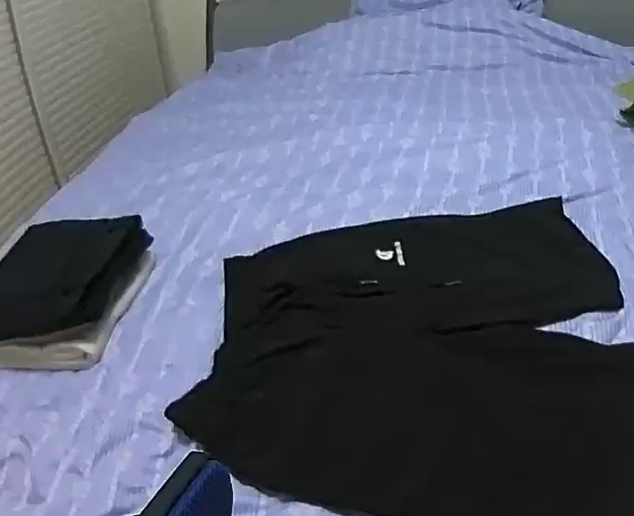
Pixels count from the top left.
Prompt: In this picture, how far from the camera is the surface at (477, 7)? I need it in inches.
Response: approx. 66 in

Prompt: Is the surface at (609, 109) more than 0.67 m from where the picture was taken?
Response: yes

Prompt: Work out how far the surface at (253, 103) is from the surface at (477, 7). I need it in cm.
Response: approx. 80 cm

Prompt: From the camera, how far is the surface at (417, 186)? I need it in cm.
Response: approx. 97 cm

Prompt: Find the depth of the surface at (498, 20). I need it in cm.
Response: approx. 161 cm

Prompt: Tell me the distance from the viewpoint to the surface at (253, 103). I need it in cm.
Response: approx. 154 cm

